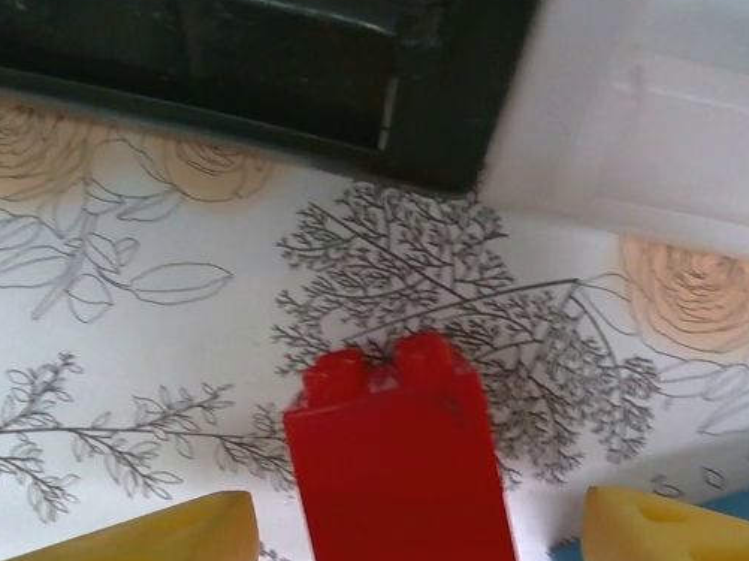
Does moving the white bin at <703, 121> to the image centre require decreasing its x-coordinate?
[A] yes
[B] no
A
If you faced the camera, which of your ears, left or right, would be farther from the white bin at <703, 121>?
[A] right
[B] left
A
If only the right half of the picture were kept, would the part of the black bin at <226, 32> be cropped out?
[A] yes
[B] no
A
